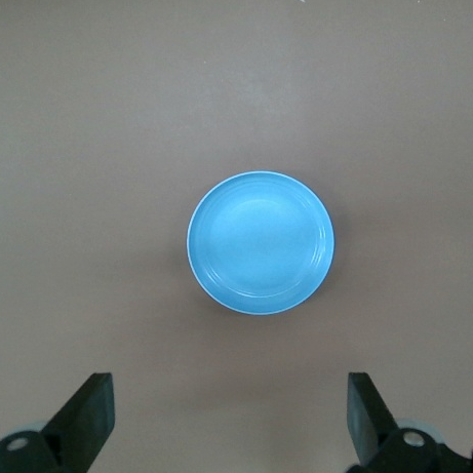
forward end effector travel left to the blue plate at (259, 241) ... 39 cm
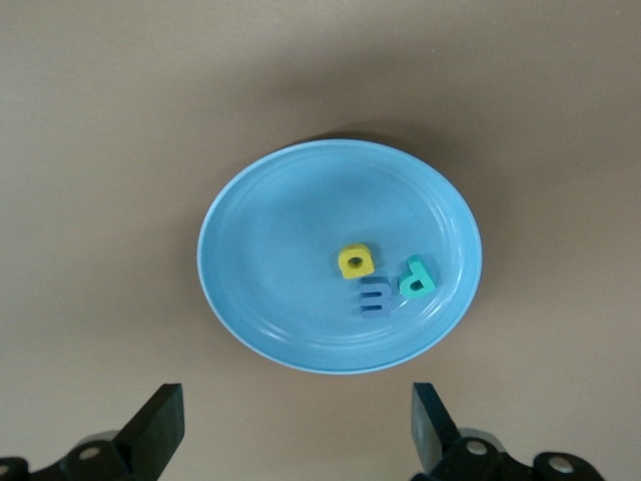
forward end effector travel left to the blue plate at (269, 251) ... 13 cm
